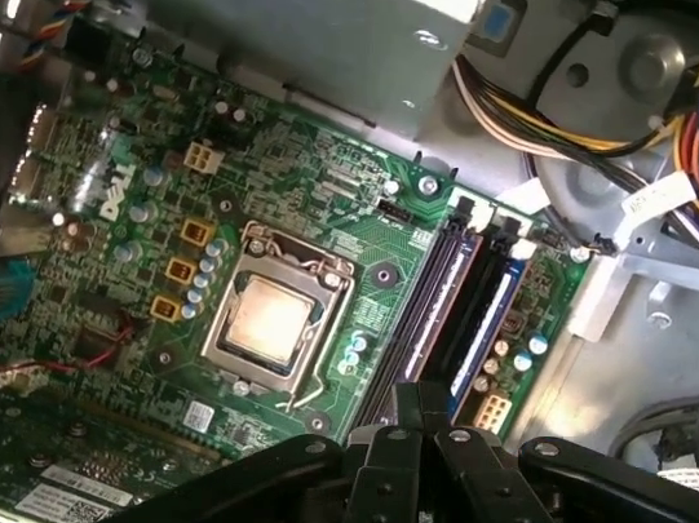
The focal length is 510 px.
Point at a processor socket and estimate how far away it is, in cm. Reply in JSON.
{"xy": [270, 320], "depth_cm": 22.3}
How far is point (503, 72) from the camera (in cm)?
22.2
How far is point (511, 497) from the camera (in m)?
0.09
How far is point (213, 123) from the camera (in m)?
0.22
